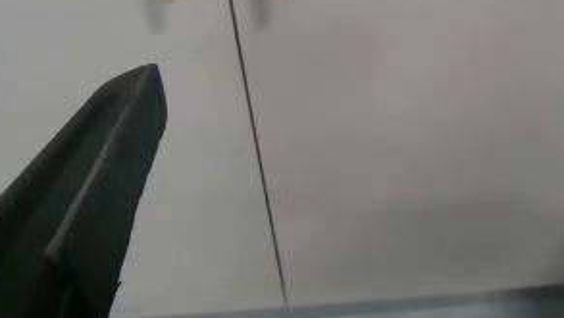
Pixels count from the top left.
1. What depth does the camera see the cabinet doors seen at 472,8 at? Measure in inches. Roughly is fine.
19 in
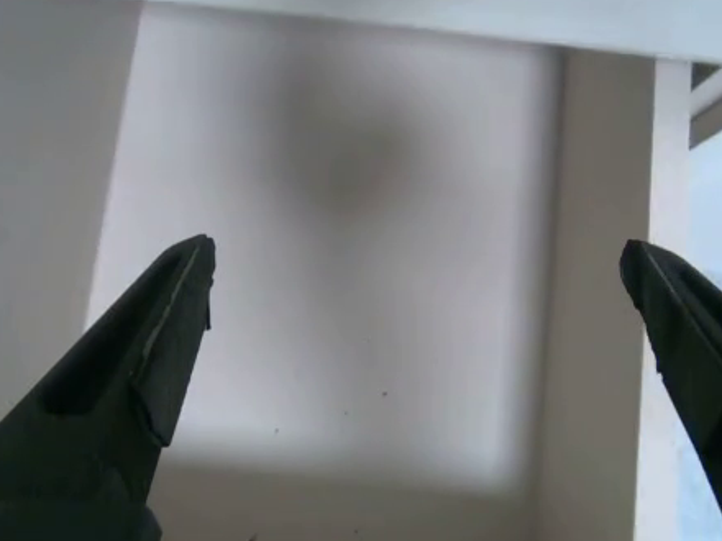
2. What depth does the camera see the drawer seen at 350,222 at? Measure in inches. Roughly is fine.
15 in
